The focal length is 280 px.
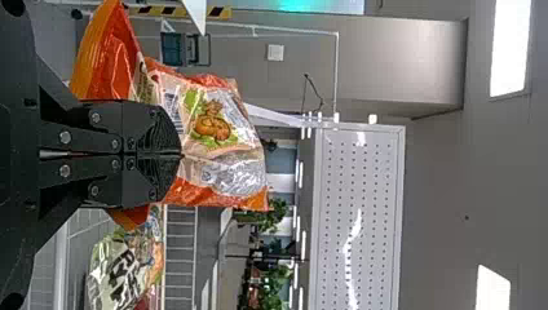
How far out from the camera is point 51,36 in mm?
1508

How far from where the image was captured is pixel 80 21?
5.759ft

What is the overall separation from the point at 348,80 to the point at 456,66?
34.43 inches

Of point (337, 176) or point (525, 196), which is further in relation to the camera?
point (525, 196)

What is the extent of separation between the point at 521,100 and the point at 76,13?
108.71 inches

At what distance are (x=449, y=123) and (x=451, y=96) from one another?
283 millimetres

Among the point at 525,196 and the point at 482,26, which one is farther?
the point at 482,26

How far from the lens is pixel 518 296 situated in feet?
5.410

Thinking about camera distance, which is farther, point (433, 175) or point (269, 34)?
point (433, 175)

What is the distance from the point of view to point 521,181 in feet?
5.549

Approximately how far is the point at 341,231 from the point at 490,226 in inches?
74.83

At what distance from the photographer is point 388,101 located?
7.360ft

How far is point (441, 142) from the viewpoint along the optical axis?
2.490 m

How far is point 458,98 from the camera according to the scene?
2222 mm

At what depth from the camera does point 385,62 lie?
2.212m

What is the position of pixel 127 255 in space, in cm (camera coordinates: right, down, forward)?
(-21.1, 14.6, 39.9)

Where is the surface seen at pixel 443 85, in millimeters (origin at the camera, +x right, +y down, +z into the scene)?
(1355, -543, 2217)

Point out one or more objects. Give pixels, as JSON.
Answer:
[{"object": "crumpled orange bag", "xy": [222, 164]}]
